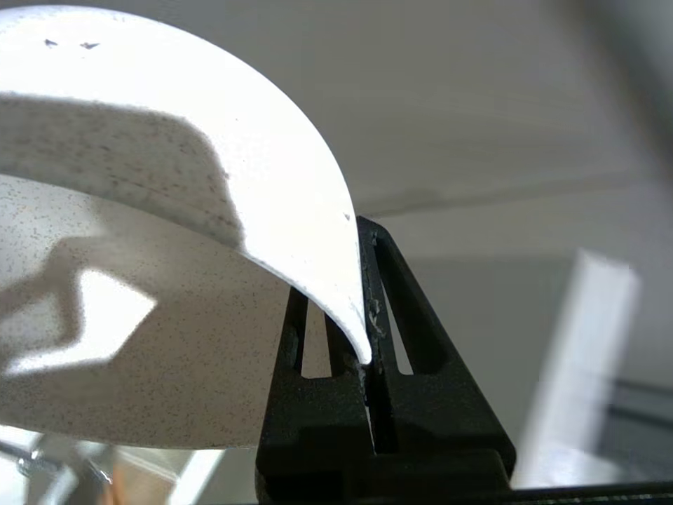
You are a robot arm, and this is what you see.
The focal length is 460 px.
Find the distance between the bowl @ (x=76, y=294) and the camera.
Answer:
Estimated at 0.152 meters.
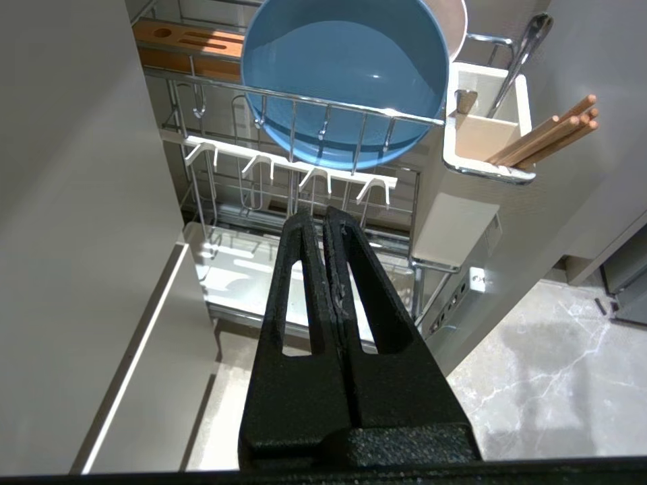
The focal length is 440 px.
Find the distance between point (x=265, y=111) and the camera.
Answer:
Estimated at 0.462 meters.
